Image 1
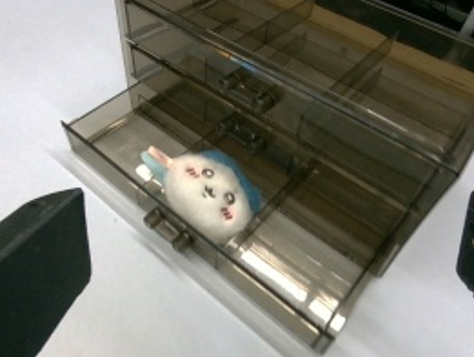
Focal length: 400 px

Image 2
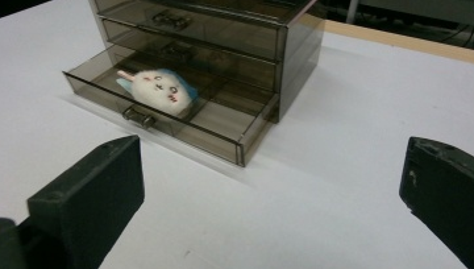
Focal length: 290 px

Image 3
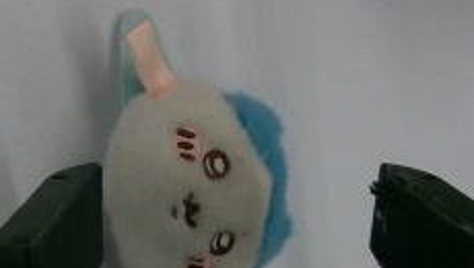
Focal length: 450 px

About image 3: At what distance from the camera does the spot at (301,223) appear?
0.179 metres.
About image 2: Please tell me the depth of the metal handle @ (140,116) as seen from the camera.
It's 0.281 metres away.
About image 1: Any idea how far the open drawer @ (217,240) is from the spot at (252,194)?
Approximately 0.041 metres.
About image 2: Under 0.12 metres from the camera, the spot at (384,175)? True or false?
false
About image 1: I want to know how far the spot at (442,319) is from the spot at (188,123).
approx 0.220 metres
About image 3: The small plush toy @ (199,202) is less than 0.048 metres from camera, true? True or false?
false
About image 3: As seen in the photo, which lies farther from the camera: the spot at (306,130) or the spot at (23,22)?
Farther: the spot at (306,130)
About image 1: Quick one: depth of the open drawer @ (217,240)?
Looks like 0.239 metres.
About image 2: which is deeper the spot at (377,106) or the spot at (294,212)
Looks like the spot at (377,106).
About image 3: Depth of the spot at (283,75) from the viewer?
Around 0.169 metres.
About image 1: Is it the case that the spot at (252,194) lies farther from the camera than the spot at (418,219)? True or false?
true
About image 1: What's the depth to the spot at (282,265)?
The depth is 0.253 metres.
